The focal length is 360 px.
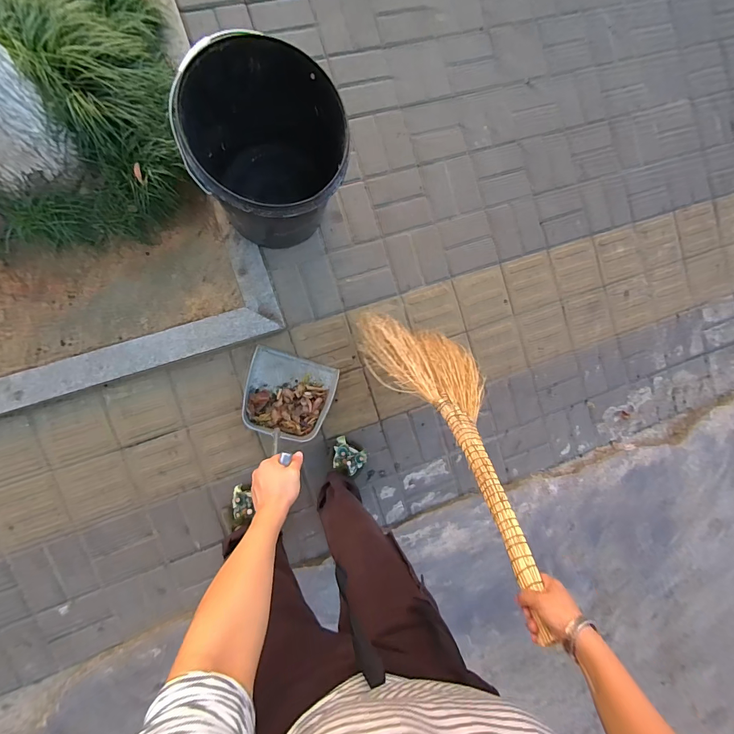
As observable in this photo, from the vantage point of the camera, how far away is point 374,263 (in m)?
1.239

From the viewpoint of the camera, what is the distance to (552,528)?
135.9 centimetres

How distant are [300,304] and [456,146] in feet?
2.528

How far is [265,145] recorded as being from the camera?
109.7cm

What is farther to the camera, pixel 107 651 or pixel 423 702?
pixel 107 651

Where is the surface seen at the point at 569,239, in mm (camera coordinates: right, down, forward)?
(761, -477, 1364)

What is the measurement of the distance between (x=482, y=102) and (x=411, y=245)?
1.854ft

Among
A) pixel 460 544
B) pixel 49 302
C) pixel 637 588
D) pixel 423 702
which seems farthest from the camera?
pixel 637 588

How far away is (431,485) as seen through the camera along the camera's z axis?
4.361 ft

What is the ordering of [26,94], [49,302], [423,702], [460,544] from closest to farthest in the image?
1. [423,702]
2. [26,94]
3. [49,302]
4. [460,544]

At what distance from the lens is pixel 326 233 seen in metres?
1.214

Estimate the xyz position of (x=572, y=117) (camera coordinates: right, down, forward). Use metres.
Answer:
(0.740, -0.900, 1.313)

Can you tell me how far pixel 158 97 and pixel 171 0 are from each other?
0.395 m

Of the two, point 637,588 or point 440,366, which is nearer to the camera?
point 440,366

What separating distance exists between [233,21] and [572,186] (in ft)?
4.181

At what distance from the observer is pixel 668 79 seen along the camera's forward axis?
140.1cm

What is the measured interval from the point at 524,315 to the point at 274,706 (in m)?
1.302

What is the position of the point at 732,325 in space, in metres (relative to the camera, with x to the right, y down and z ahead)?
(1.594, -0.180, 1.589)

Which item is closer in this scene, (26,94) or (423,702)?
(423,702)

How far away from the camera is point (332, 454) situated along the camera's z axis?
1.235 metres

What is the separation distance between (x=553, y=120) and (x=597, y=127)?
17.0 cm

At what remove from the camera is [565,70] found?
129.5cm

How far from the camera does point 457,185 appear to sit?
128.5 centimetres
